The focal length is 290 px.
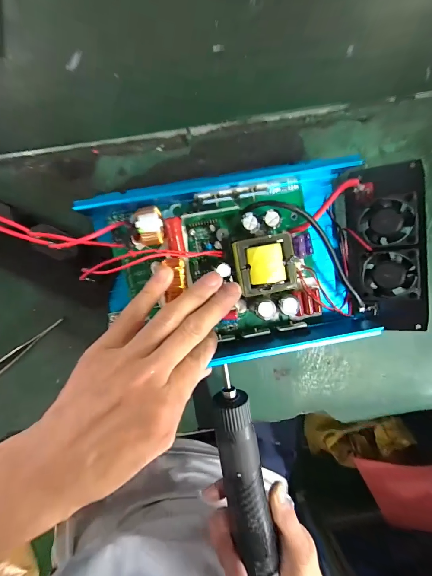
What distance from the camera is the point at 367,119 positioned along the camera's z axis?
27.2 centimetres

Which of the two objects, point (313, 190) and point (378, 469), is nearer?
point (313, 190)

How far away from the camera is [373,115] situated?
0.27m

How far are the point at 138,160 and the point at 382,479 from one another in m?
1.07

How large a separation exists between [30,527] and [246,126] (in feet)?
1.09

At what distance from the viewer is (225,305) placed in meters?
0.21

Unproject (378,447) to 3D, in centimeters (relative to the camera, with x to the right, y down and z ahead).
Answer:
(47.7, 46.9, 92.8)

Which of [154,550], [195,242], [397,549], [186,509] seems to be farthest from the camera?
[397,549]

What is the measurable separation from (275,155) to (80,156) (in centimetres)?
17.8

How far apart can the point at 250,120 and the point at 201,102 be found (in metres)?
0.38

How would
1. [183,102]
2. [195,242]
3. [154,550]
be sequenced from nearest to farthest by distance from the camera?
[195,242]
[154,550]
[183,102]

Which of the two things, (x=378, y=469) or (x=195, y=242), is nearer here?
(x=195, y=242)

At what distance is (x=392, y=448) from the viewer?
0.88 meters

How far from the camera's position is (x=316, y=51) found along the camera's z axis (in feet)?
1.57

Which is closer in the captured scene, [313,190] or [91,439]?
[91,439]

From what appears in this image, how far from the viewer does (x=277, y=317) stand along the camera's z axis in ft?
0.84

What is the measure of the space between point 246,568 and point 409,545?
32.71 inches

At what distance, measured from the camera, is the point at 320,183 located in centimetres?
26.2

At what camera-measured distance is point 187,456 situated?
0.40m

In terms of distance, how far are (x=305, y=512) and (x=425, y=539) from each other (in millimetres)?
301

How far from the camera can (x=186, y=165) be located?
26.2 cm

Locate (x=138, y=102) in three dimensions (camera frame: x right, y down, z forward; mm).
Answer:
(-150, -359, 540)

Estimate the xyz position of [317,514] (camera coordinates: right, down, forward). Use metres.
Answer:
(0.306, 0.689, 0.949)
